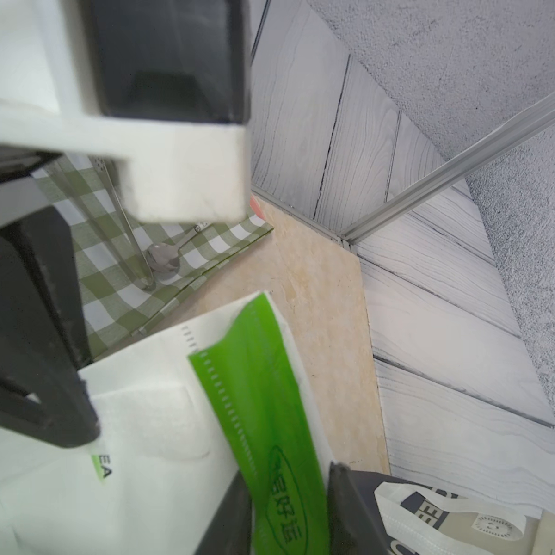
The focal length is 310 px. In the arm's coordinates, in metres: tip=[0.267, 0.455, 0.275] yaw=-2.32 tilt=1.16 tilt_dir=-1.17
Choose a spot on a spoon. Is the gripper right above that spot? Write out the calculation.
Spoon: at (164, 261)
Where the gripper would land: (294, 473)
Offset right in the picture ~ 0.009 m (as if seen from straight overhead; perspective puts the point's pixel left of the landing spot)
Offset up in the picture ~ 0.198 m
Picture right, in the arm's axes = (cos(yaw), sin(yaw)) = (cos(-2.32), sin(-2.32)) = (-0.681, -0.732)
Picture up, in the arm's axes = (-sin(yaw), cos(yaw)) = (0.732, -0.681)
Move = offset right * picture right + offset up * picture up = 0.009 * (-0.681, -0.732) + 0.198 * (0.732, -0.681) = (0.139, -0.141) m
Target = tip + move = (0.267, 0.455) + (0.139, -0.141) = (0.406, 0.314) m
Distance to move = sqrt(0.139**2 + (-0.141)**2) = 0.198 m
Lined up (within 0.02 m)? 0.198 >= 0.02, so no
